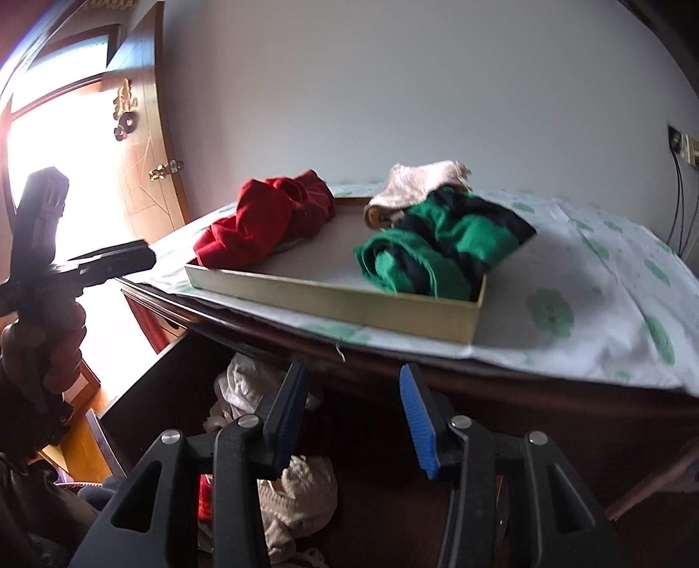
Which sits in front relative to the camera, the dark drawer located at (144, 384) or the cream garment located at (301, 489)? The cream garment.
Is the wooden door located at (144, 183) nearer the camera than the spot at (357, 511) is? (yes/no) No.
Give me the range from the camera to the spot at (318, 414). Round it. 27 centimeters.
How much farther from the viewer is the spot at (235, 140) than the spot at (464, 404)? Round it. 62 centimeters.
does the spot at (534, 420) exceed 9 centimeters in distance from the camera
(yes/no) Yes.
